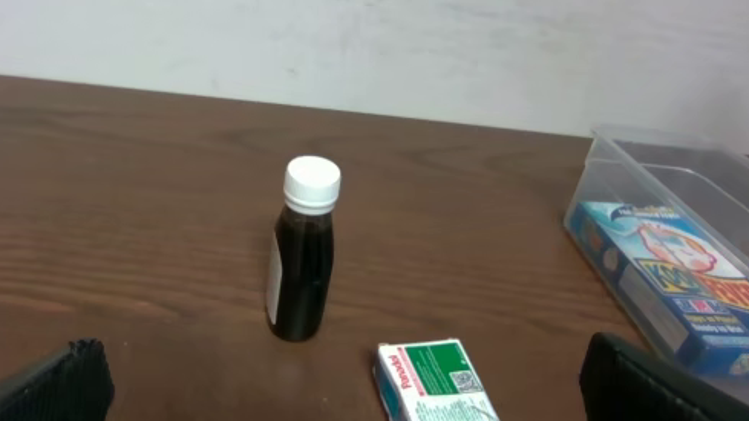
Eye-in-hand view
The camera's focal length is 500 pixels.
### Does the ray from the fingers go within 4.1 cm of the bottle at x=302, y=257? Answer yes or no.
no

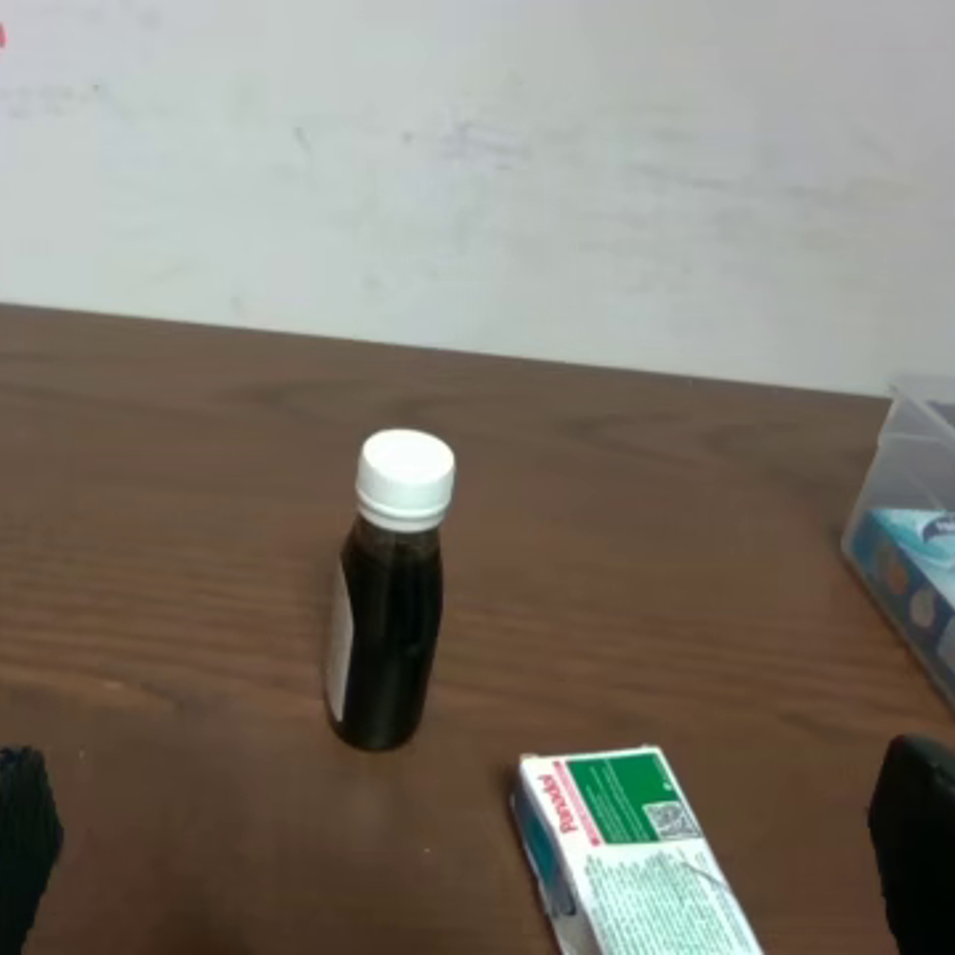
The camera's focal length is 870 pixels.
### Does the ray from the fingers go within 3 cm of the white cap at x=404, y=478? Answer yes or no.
no

